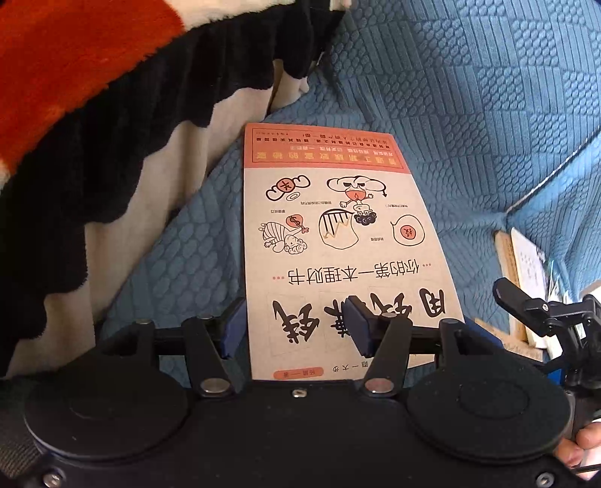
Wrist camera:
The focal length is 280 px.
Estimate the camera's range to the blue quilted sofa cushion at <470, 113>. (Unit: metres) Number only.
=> 0.286
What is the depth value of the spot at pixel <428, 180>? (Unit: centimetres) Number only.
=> 30.7
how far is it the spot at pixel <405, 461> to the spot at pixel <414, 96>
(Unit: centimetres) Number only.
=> 37.2
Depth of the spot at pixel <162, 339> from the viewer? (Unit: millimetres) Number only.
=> 82
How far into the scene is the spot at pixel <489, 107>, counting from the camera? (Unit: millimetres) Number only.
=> 270
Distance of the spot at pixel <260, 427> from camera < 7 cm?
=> yes
